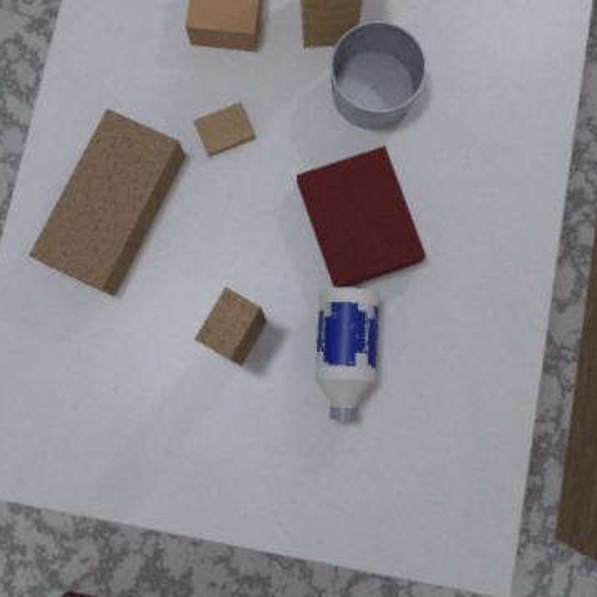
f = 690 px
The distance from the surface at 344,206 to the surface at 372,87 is 16.1 cm.
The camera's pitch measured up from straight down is 8°.
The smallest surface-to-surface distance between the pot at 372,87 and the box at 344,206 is 3.0 cm.
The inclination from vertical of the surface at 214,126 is 90°.
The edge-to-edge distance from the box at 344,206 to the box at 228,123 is 7.3 cm.
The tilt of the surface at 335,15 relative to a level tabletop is 90°.
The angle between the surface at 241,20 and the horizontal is 0°.
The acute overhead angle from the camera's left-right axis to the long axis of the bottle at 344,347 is 87°.
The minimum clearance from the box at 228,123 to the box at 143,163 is 2.3 cm.
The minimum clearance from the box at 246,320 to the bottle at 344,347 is 5.6 cm.
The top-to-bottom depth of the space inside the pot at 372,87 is 5.7 cm.
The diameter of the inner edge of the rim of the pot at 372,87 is 10.1 cm.
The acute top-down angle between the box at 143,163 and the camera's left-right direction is 65°.
